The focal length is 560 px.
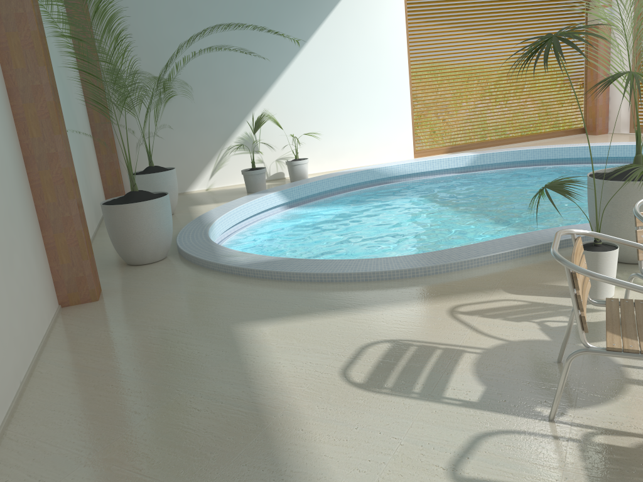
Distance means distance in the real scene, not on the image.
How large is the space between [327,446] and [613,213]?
284cm

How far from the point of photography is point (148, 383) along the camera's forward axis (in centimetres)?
311

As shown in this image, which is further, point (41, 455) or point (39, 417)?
point (39, 417)

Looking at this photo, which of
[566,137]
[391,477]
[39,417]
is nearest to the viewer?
[391,477]

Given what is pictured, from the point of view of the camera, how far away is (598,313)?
3.38 meters

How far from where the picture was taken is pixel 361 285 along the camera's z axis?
14.1 feet

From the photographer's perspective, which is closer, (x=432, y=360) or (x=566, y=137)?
(x=432, y=360)

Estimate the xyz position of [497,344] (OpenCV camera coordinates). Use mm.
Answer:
(985, 583, 3125)

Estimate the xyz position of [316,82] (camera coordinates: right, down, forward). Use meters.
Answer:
(-0.10, -2.85, 10.02)

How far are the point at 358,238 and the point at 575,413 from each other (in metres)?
4.31

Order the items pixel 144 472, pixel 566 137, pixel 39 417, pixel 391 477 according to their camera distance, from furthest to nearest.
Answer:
pixel 566 137
pixel 39 417
pixel 144 472
pixel 391 477

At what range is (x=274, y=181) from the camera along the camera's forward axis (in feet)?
33.0

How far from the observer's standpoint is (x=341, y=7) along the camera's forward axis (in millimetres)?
9855

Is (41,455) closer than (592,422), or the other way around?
(592,422)

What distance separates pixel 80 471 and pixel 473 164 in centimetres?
903

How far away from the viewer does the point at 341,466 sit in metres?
2.26

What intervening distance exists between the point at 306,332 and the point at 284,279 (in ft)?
3.60

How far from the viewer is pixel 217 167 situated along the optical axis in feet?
32.4

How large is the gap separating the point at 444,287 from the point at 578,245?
61.8 inches

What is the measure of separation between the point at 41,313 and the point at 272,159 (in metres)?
6.56

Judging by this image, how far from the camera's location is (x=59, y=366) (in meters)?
3.45

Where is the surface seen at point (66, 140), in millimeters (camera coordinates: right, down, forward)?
(-2027, -800, 4422)

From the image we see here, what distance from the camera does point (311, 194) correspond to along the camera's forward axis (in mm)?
9217
